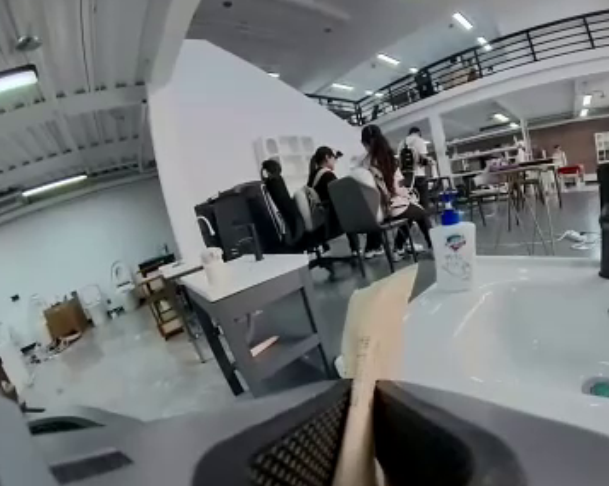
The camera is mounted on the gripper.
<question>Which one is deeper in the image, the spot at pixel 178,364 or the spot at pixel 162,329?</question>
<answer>The spot at pixel 162,329</answer>
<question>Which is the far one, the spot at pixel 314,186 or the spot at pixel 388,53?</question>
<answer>The spot at pixel 388,53</answer>
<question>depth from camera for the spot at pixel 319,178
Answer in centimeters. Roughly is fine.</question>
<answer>~225 cm</answer>
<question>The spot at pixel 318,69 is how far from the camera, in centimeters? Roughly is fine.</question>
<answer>~758 cm</answer>
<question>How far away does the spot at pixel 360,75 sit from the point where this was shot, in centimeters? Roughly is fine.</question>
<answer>~783 cm</answer>
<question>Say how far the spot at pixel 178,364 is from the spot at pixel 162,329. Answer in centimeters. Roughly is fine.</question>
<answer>~84 cm</answer>
